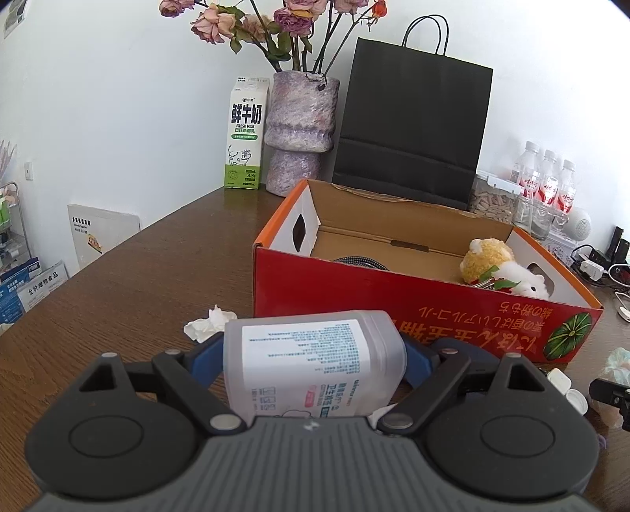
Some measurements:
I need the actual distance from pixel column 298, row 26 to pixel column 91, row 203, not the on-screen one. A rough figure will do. approximately 89 centimetres
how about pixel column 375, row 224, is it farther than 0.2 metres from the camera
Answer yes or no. yes
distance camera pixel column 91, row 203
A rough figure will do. approximately 80 centimetres
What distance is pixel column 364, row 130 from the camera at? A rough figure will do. approximately 47 centimetres
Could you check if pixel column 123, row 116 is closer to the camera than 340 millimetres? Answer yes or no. no
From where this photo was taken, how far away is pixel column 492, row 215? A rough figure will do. approximately 48 centimetres
